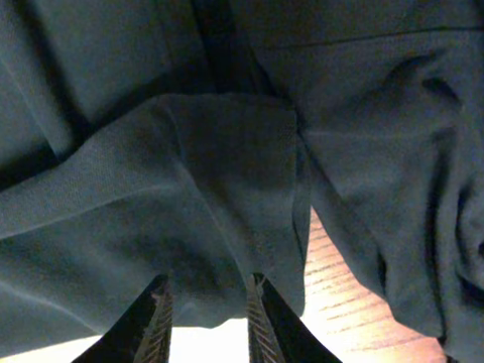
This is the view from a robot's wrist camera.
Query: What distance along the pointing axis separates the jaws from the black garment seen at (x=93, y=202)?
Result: Approximately 46 mm.
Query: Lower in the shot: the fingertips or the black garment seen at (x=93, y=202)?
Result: The fingertips.
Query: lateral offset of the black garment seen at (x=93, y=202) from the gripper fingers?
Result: 48 mm to the left.
